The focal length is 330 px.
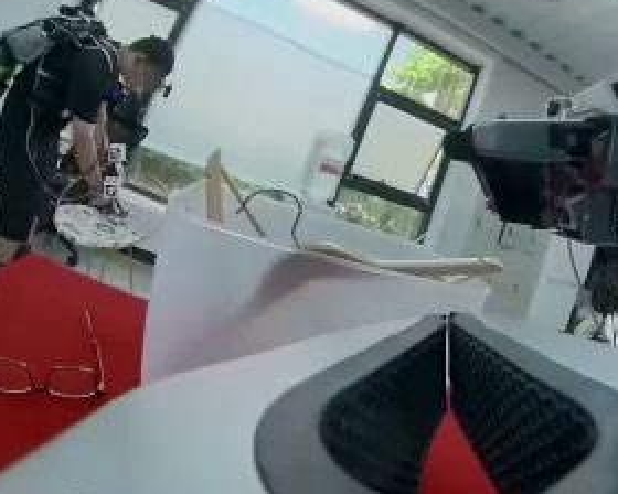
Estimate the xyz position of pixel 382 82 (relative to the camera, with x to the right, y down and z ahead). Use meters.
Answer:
(0.619, -1.533, 2.853)

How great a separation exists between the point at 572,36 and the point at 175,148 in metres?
3.768

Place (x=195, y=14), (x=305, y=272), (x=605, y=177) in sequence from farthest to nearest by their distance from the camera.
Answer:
(x=195, y=14) > (x=305, y=272) > (x=605, y=177)

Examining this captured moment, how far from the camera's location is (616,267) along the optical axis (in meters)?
2.531

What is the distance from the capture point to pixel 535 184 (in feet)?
0.769

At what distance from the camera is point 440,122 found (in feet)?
9.795

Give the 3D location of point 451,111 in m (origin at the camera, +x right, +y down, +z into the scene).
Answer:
(1.382, -1.351, 2.960)

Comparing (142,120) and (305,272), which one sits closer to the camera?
(305,272)

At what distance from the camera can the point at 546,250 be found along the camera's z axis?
2.596m

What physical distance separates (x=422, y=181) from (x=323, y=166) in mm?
1290

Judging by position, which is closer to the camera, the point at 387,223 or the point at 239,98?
the point at 239,98

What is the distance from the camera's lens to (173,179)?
10.085 feet

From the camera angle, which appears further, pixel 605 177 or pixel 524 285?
pixel 524 285

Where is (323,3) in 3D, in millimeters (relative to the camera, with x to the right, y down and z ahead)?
(-35, -2193, 2619)

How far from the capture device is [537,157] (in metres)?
0.192

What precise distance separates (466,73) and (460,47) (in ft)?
1.163

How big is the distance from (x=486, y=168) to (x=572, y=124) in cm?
8.4

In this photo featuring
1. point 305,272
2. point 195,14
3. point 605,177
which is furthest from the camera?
point 195,14

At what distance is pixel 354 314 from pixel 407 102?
3076 millimetres

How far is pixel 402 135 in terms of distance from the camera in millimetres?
3040

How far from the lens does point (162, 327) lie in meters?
0.348

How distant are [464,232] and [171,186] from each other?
8.386ft

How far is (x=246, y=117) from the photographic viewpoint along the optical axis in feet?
9.611
